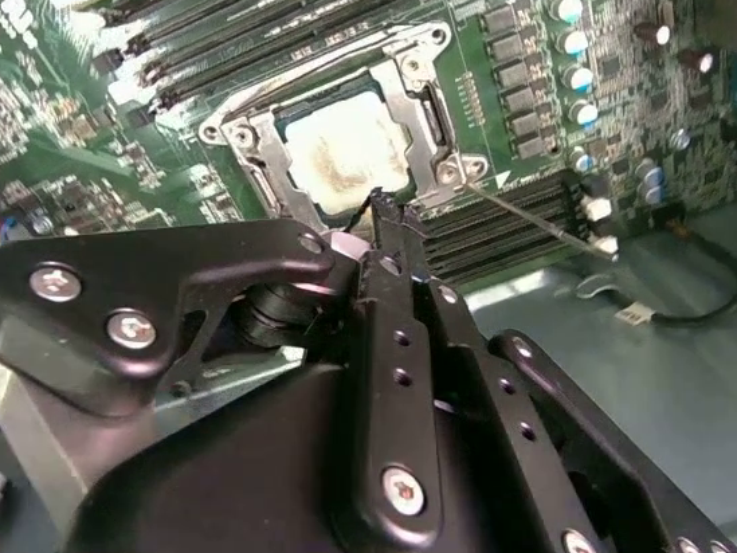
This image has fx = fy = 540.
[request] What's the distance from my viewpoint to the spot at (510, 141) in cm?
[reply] 21.7 centimetres
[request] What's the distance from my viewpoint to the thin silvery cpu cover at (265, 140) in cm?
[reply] 20.3 centimetres
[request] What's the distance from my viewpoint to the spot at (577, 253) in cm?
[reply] 24.9 centimetres
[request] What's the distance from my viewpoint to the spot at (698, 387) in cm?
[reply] 18.7 centimetres
